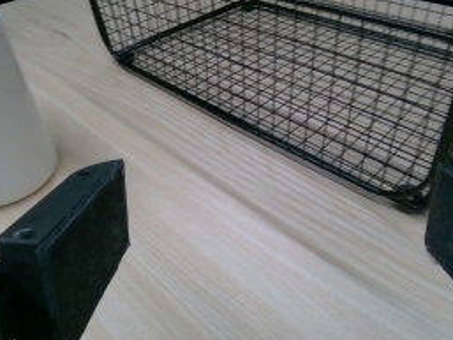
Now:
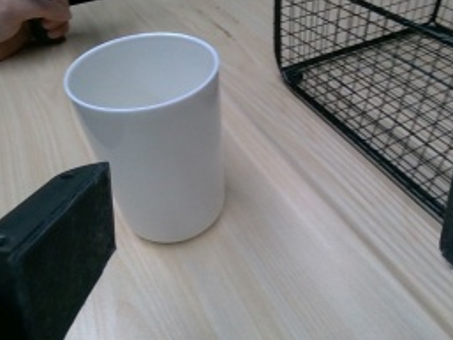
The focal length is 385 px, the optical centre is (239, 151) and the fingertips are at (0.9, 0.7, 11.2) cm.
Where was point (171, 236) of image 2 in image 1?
[1, 196]
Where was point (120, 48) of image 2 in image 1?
out of view
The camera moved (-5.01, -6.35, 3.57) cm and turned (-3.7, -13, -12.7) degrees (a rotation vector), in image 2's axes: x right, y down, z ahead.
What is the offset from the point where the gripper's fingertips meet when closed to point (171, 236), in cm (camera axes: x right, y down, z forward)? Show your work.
In image 1: (1, 196)
Lens distortion: small
Without the rotation = (1, 196) rotated by (3.7, 13, 12.7) degrees = (107, 129)
Shift in y = 129 − 236 = -107 px
Pixels from centre = 129 − 151 = -22 px
Depth = (focal length × move down − pixels from centre × move ahead) ÷ shift = (385 × (-6.35) − (-22) × 3.57) ÷ (-107) = (-2444.75 − (-78.54)) ÷ (-107) = -2366.21 ÷ (-107) = 22.1 cm
Right of the camera = (x − centre x) × depth ÷ focal length = (171 − 239) × 22.1 ÷ 385 = -3.9 cm
Down from the camera = (y − centre y) × depth ÷ focal length = (236 − 151) × 22.1 ÷ 385 = 4.9 cm
From the fingertips = (right, down, depth) − fingertips = (-3.9, 4.9, 22.1) − (0.9, 0.7, 11.2) = (-4.8, 4.2, 10.9) cm
Would the fingertips close on that exact spot? no
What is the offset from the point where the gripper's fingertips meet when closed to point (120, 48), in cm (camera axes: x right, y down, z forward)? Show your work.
In image 1: out of view, so can't triangulate
Estimated depth ≈ 20.6 cm
Right of the camera = (x − centre x) × depth ÷ focal length = (120 − 239) × 20.6 ÷ 385 = -6.4 cm
Down from the camera = (y − centre y) × depth ÷ focal length = (48 − 151) × 20.6 ÷ 385 = -5.5 cm
From the fingertips = (right, down, depth) − fingertips = (-6.4, -5.5, 20.6) − (0.9, 0.7, 11.2) = (-7.3, -6.2, 9.4) cm
Would the fingertips close on that exact spot? no
